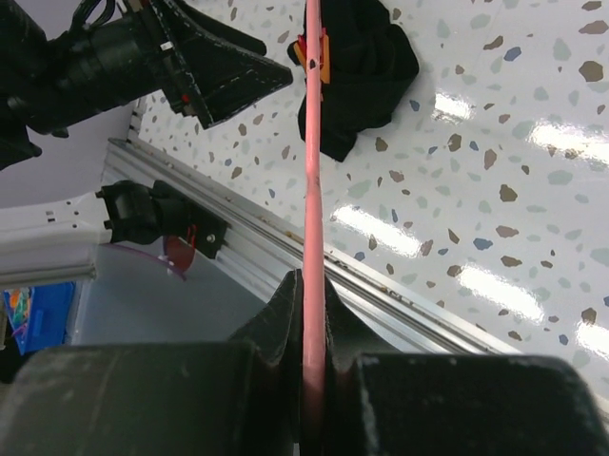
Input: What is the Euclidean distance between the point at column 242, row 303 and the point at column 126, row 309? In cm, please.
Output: approx 34.5 cm
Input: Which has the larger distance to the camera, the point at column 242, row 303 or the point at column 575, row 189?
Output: The point at column 242, row 303.
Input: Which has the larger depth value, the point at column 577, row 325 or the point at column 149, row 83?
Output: The point at column 577, row 325 is further.
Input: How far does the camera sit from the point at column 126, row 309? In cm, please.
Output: It's 78.5 cm away.
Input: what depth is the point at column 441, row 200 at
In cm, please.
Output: It's roughly 41.8 cm from the lens.
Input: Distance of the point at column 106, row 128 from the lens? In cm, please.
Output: 77.5 cm or so.
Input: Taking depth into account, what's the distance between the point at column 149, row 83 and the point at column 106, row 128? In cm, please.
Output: About 57.6 cm.
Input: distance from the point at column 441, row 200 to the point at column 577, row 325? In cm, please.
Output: Straight line: 17.8 cm.
